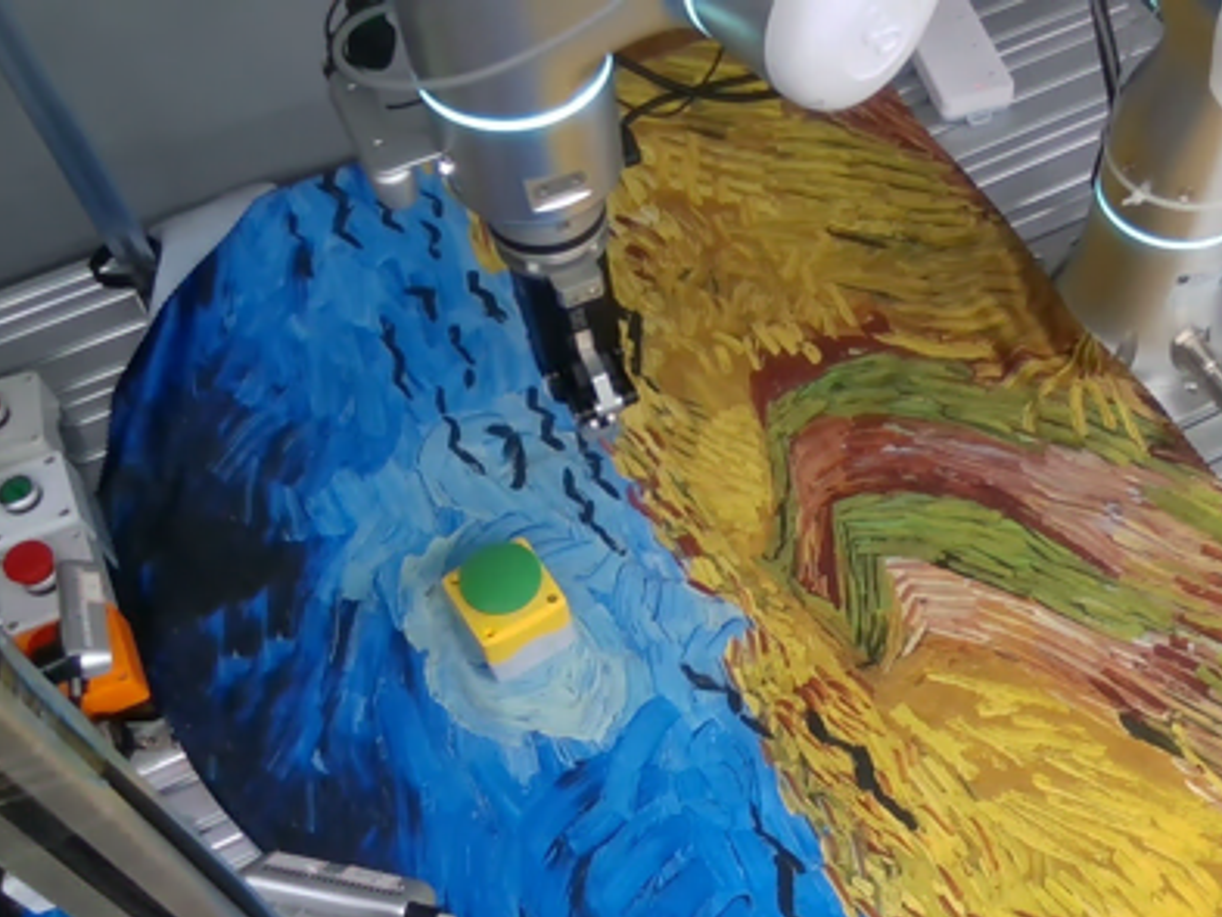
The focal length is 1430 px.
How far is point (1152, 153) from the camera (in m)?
1.043
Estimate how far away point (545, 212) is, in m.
0.763
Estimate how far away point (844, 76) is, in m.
0.669
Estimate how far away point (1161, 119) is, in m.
1.018
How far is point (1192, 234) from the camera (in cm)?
109.1
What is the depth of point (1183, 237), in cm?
109.4
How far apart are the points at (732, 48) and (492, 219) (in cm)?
17.1
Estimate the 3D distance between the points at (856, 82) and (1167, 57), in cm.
39.8
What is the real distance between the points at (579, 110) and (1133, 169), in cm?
50.0
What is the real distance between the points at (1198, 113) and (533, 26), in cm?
52.0
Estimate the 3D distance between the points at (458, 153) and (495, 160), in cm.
2.1
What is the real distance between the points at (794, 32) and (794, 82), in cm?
2.6
